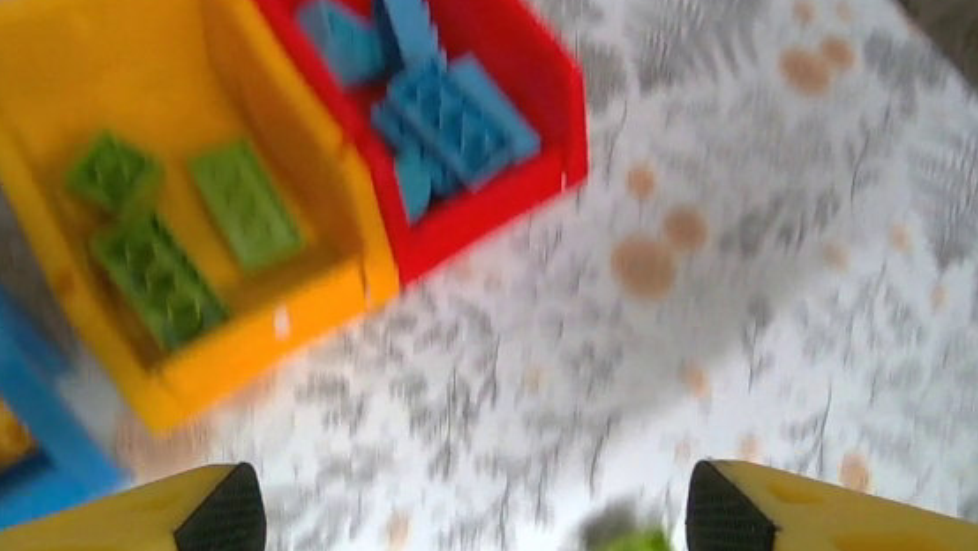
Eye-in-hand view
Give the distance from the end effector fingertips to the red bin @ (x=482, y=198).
24.0 centimetres.
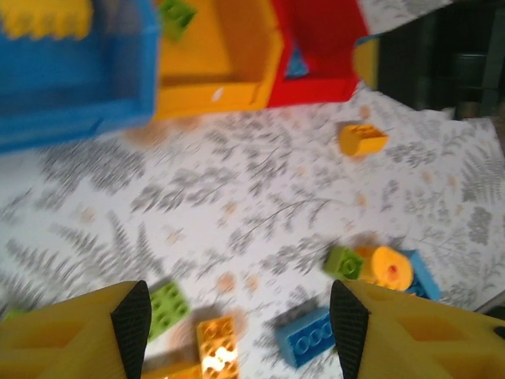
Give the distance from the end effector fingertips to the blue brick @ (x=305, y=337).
25.5 centimetres.
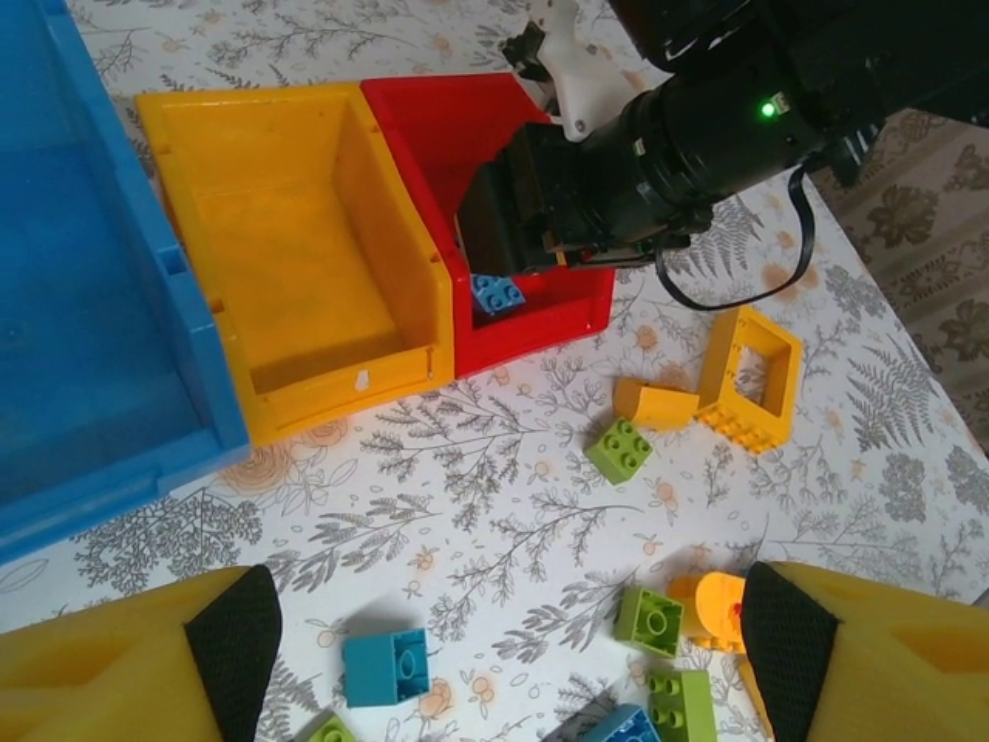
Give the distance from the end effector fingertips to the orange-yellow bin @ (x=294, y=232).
34.2 centimetres.
